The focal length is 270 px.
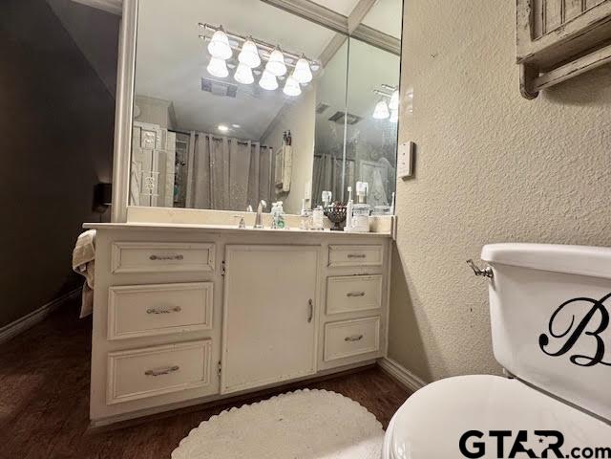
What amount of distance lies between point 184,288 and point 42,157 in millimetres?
1906

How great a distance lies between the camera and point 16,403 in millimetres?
1097

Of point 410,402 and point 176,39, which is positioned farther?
point 176,39

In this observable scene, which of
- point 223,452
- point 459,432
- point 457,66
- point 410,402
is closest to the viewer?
point 459,432

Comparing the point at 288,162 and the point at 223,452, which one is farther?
the point at 288,162

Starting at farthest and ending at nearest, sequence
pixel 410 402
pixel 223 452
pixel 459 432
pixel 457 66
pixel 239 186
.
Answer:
pixel 239 186
pixel 457 66
pixel 223 452
pixel 410 402
pixel 459 432

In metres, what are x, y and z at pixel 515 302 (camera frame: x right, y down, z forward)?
(0.55, 0.19, 0.71)

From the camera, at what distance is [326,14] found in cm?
184

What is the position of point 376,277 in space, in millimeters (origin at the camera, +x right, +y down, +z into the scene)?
(375, 254, 1415)

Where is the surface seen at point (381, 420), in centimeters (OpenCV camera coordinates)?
(30, 76, 108)

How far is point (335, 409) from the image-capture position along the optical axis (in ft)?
3.67

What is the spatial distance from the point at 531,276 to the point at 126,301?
1225 millimetres

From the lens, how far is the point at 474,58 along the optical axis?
105 centimetres

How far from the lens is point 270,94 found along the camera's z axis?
1.81 m

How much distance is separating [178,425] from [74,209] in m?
2.44

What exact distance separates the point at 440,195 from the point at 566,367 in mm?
729

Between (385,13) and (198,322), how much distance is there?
1985mm

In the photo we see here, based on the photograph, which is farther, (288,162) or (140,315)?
(288,162)

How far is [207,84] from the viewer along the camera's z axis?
5.41 feet

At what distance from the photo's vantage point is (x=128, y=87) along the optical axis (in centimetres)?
137

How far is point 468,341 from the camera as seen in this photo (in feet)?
3.43

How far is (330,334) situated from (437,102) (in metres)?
1.18

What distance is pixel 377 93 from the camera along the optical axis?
5.72ft
